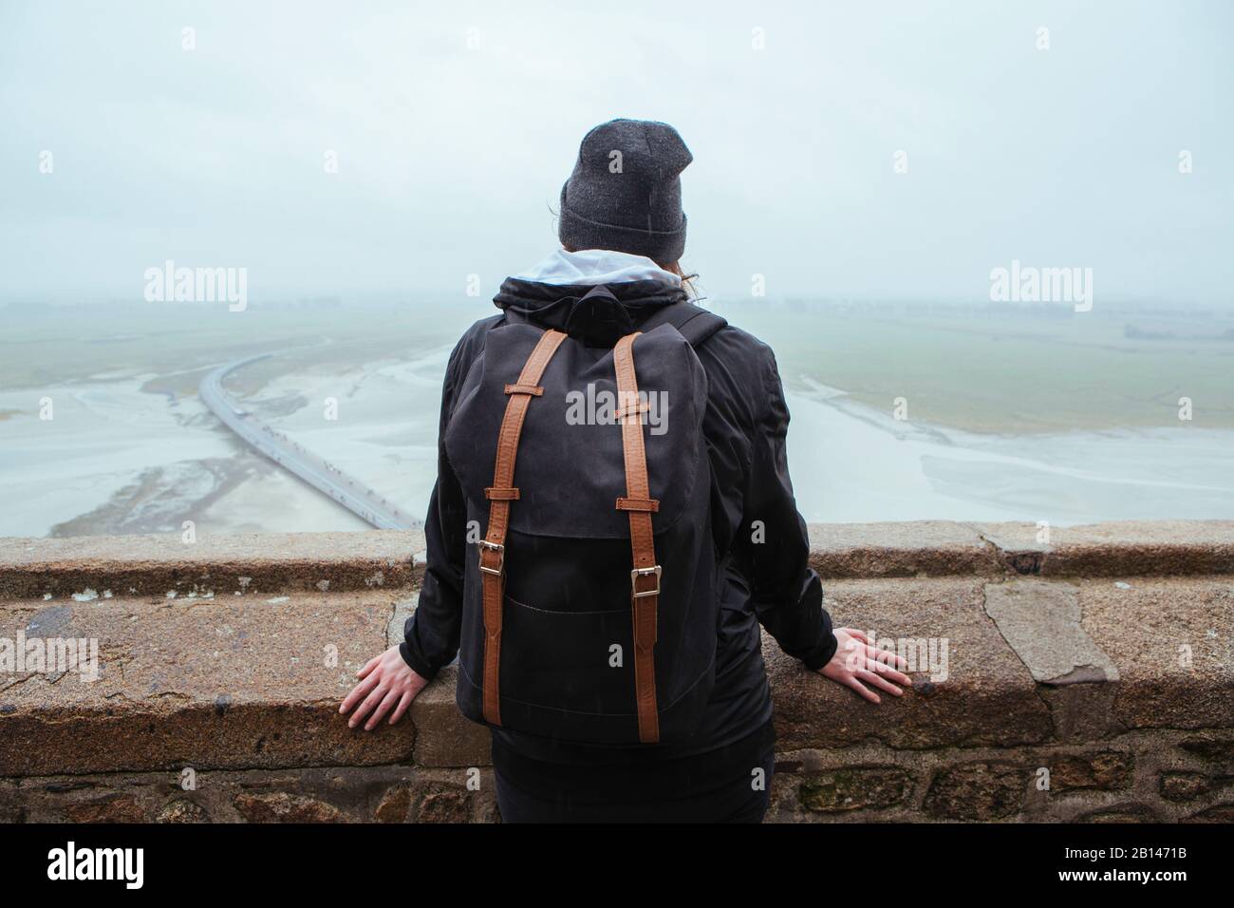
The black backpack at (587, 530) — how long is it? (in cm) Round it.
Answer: Probably 53 centimeters.
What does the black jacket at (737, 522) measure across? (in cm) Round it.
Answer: It measures about 60 centimeters.
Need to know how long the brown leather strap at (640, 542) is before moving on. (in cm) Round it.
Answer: My estimate is 47 centimeters.
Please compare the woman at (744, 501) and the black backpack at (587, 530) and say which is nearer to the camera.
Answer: Pretty sure it's the black backpack.
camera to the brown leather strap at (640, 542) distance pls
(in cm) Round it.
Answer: Maybe 102 centimeters.
